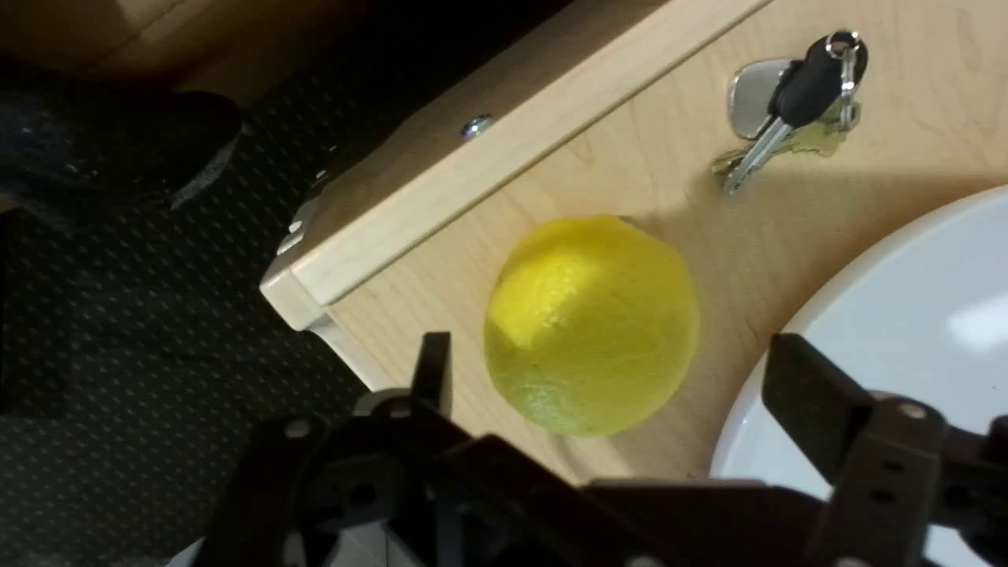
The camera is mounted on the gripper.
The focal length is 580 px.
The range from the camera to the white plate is 24.5 cm.
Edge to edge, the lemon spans 6.4 cm.
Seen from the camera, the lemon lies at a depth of 16.5 cm.
